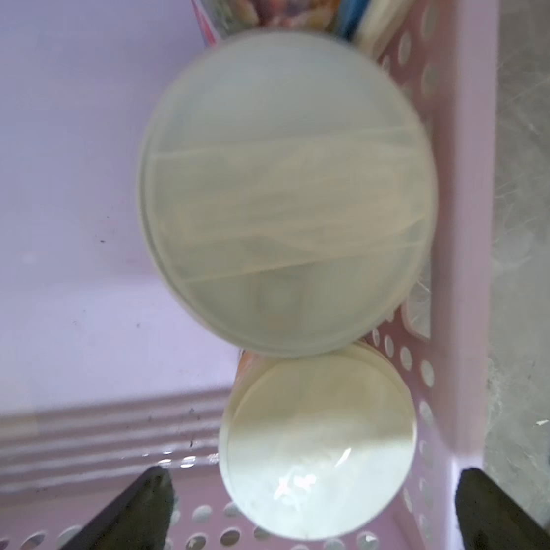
planar TCP move to the taller white-lidded can @ (286, 204): left by 0.006 m, up by 0.070 m
sideways alignment to the small white-lidded can @ (317, 449): right by 0.002 m
remaining stroke from the fingertips to the taller white-lidded can @ (286, 204): 0.019 m
